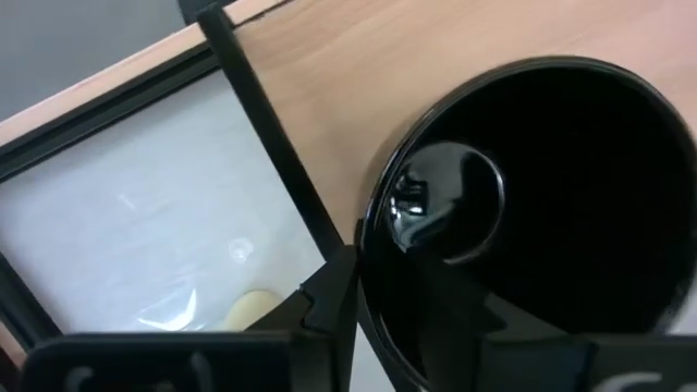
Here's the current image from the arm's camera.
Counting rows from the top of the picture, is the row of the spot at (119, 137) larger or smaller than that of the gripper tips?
The row number is smaller for the spot at (119, 137).
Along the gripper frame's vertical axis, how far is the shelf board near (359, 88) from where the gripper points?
Move the gripper 4.7 cm up.
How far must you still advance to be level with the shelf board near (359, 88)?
About 9.7 cm along the axis.
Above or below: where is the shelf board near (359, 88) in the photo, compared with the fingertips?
The shelf board near (359, 88) appears above the fingertips in the photo.
